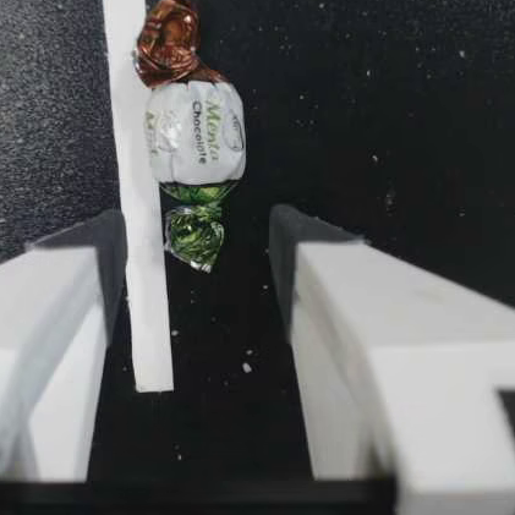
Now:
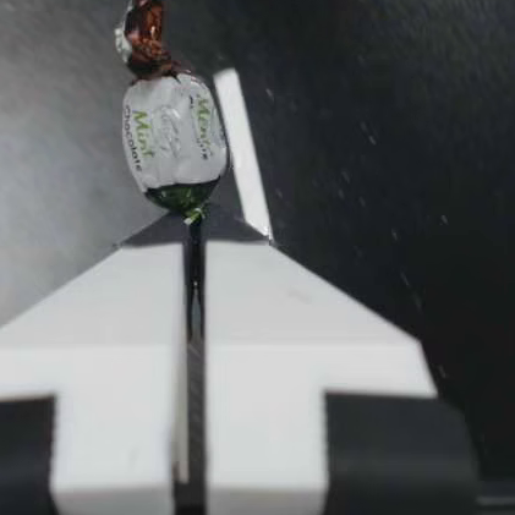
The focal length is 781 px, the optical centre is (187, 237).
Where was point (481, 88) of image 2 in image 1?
out of view
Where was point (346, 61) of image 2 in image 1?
out of view
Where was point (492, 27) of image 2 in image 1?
out of view
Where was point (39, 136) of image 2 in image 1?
out of view
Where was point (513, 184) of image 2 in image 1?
out of view
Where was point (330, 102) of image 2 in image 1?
out of view
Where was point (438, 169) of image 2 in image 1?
out of view
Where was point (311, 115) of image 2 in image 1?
out of view
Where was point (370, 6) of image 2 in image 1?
out of view
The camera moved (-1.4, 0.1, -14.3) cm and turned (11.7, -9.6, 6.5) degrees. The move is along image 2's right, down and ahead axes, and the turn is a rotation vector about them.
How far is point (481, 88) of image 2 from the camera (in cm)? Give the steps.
Same point in image 1: out of view, so can't triangulate
Depth ≈ 30.1 cm
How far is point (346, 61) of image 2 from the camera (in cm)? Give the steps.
Same point in image 1: out of view, so can't triangulate
Depth ≈ 31.2 cm
